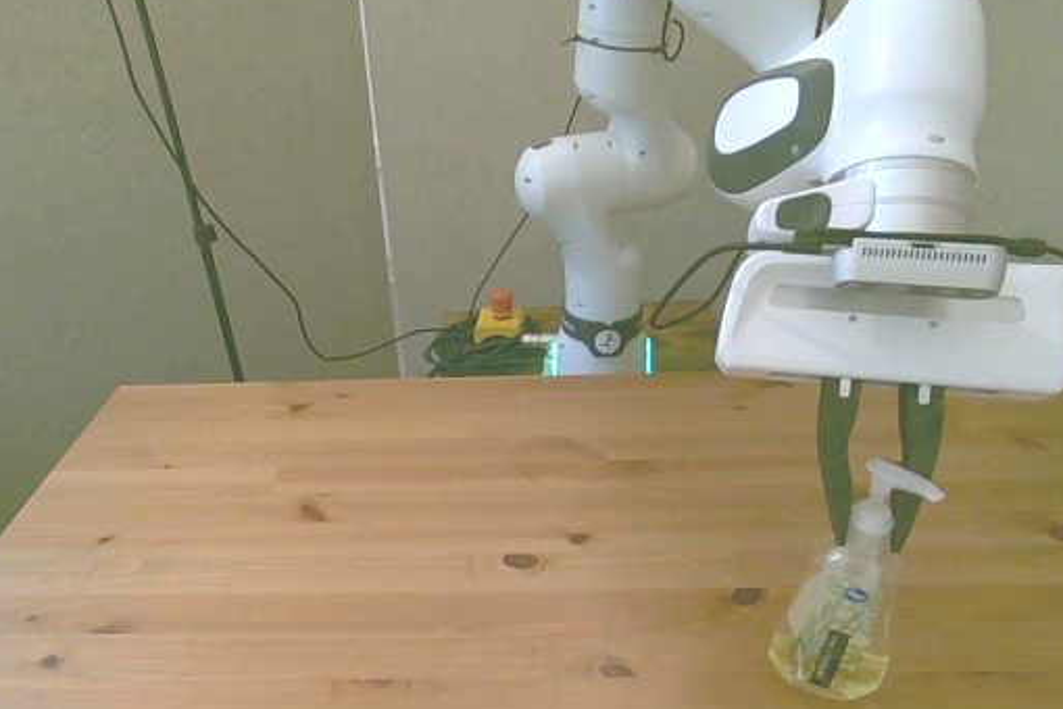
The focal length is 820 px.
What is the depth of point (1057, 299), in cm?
46.5
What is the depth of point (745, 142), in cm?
54.3
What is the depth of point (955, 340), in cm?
47.6
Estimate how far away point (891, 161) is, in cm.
47.2
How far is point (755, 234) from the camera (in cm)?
49.8
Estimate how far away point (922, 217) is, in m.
0.463
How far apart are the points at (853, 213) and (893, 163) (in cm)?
3.4
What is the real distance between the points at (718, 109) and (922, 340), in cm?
21.6
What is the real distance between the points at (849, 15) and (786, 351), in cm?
21.7
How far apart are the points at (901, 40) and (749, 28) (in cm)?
22.4
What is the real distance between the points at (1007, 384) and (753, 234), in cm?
16.8
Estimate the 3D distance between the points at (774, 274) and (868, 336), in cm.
6.6
